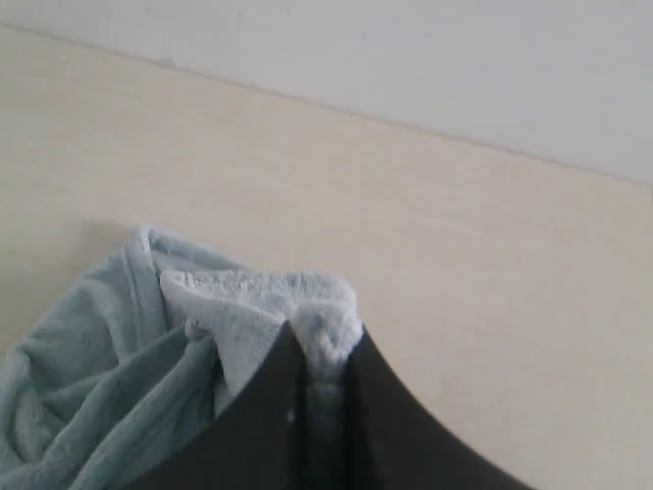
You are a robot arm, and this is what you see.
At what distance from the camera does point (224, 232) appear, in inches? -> 19.4 in
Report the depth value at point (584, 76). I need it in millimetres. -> 500 mm
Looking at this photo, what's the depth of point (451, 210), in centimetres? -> 55.4 cm
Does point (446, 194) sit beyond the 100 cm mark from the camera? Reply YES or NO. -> NO
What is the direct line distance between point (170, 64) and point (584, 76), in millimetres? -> 444 mm
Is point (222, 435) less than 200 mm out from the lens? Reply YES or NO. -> YES
